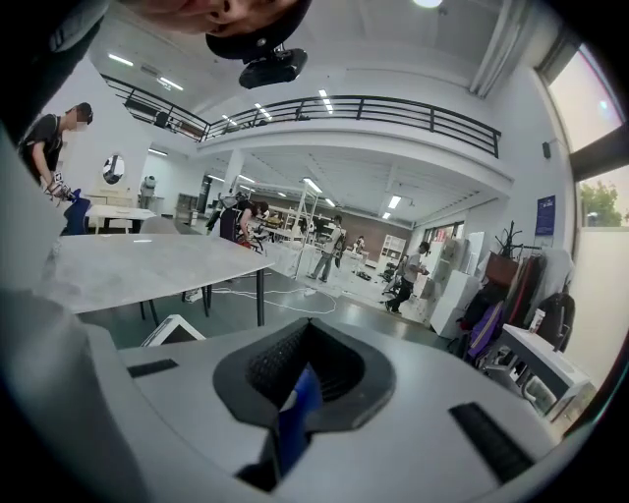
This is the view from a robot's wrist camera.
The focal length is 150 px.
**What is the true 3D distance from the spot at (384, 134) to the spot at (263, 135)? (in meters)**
2.394 m

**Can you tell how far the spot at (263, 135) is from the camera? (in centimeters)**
262.7 cm

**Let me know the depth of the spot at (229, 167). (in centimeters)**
309.4 cm

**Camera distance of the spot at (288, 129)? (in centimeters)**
230.8 cm

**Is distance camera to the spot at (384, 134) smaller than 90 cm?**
No

